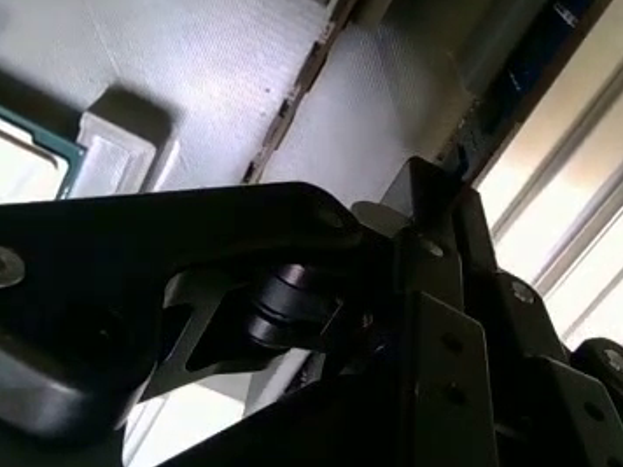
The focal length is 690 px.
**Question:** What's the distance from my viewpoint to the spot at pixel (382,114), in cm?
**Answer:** Approximately 16.5 cm.

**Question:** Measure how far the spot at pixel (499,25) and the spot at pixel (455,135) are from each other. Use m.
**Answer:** Approximately 0.028 m.

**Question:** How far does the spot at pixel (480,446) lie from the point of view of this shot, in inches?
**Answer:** Approximately 2.8 in.

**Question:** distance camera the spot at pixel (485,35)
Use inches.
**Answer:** Approximately 6.0 in.

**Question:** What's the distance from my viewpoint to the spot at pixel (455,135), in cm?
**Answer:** Approximately 16.6 cm.

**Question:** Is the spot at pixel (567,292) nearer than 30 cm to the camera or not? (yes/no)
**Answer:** Yes.

